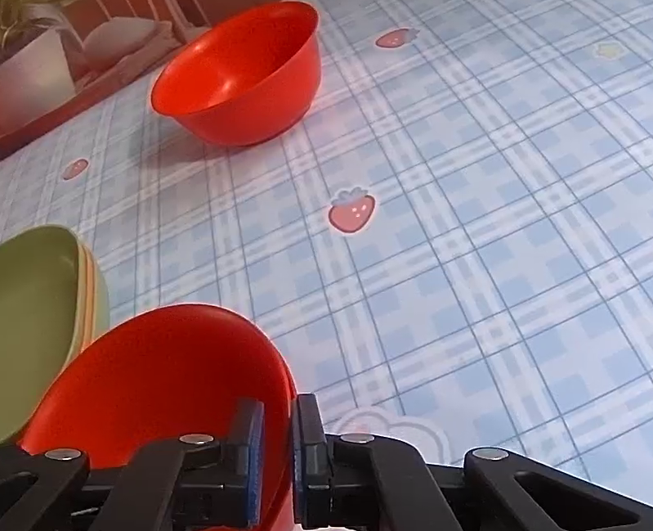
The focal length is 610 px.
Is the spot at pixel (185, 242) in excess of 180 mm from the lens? Yes.
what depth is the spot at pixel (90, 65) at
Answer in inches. 24.7
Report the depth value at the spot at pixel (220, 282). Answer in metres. 0.304
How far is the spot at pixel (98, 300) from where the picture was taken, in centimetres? 29.1
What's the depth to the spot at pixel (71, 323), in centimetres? 31.4
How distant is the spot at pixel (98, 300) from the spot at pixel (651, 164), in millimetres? 271
